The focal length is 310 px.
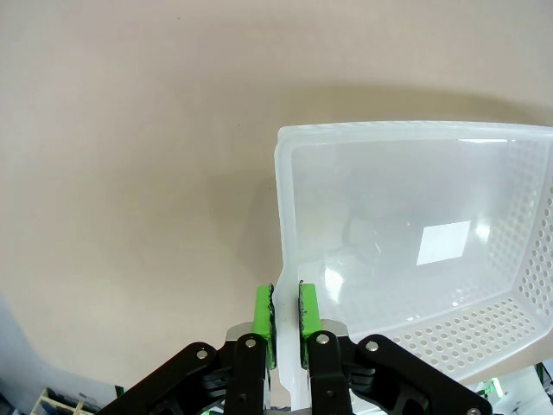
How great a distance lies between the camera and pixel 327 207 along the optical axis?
0.688 feet

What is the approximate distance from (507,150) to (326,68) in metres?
0.167

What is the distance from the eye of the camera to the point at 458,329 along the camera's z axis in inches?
9.80

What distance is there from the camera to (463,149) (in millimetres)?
202

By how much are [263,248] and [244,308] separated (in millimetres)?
68

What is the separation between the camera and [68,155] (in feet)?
0.679

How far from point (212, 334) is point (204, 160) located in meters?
0.177

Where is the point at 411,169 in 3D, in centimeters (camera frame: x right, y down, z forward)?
(10.1, -3.2, 20.6)

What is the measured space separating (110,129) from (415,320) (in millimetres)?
312

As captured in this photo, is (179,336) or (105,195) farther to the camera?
(179,336)

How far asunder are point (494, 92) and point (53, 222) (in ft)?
1.340

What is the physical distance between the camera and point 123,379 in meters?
0.328

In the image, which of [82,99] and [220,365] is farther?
[82,99]

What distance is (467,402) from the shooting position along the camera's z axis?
0.220 ft

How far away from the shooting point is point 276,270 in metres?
0.269

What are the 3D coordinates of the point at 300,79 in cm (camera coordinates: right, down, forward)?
(2.1, -9.5, 20.7)

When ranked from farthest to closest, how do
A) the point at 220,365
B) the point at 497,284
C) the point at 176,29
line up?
the point at 497,284, the point at 176,29, the point at 220,365

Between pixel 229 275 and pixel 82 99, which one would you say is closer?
pixel 82 99

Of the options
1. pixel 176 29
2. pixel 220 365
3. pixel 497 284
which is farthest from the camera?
pixel 497 284

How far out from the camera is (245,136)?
0.221 meters

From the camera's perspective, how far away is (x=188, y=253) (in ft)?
0.833

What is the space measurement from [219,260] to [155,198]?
0.075 m

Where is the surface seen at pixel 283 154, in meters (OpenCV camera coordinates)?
(0.006, -0.026, 0.134)
